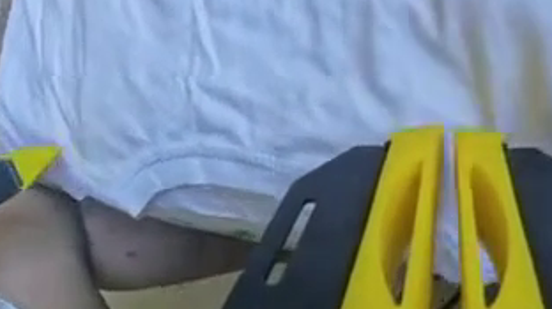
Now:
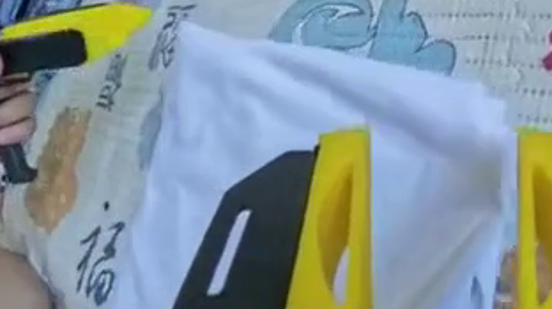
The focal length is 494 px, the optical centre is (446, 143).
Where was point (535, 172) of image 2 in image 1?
moved
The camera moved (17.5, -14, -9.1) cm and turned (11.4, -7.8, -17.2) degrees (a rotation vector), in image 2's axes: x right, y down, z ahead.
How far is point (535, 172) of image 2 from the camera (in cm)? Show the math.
In image 1: it moved, so can't triangulate
Depth by eye ≈ 10.3 cm
